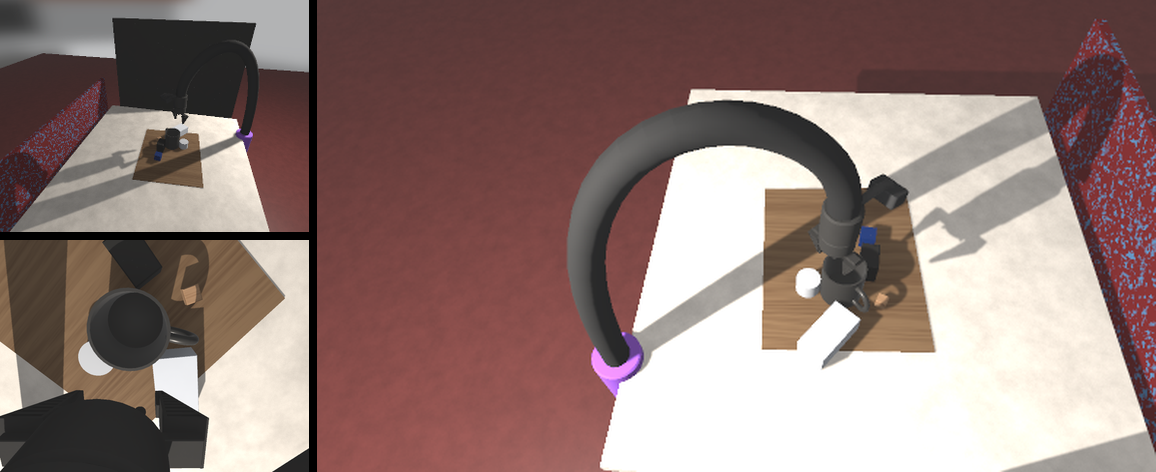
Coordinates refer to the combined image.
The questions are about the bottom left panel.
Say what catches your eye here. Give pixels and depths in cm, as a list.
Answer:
- cylinder (92, 361): 24.4 cm
- mug (132, 329): 26.4 cm
- block (178, 375): 24.6 cm
- cube (191, 294): 23.7 cm

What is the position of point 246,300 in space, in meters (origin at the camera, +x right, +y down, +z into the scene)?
(0.122, -0.072, 0.259)

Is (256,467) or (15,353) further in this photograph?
(256,467)

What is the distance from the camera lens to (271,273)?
0.252m

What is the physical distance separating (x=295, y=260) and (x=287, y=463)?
0.497 metres

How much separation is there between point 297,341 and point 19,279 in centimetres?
38.0

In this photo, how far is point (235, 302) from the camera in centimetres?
26.0

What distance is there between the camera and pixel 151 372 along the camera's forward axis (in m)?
0.287

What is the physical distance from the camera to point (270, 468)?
346mm

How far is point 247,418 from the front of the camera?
1.033 feet

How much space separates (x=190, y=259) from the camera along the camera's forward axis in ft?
0.799

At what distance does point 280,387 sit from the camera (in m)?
0.300

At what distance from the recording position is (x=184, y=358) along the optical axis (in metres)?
0.239

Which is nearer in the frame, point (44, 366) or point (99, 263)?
point (99, 263)

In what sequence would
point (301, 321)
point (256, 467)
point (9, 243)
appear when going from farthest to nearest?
point (256, 467) → point (301, 321) → point (9, 243)

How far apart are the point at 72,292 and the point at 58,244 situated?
0.056 metres

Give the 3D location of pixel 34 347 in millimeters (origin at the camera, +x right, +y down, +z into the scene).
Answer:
(-167, -11, 274)

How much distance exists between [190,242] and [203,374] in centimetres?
17.6
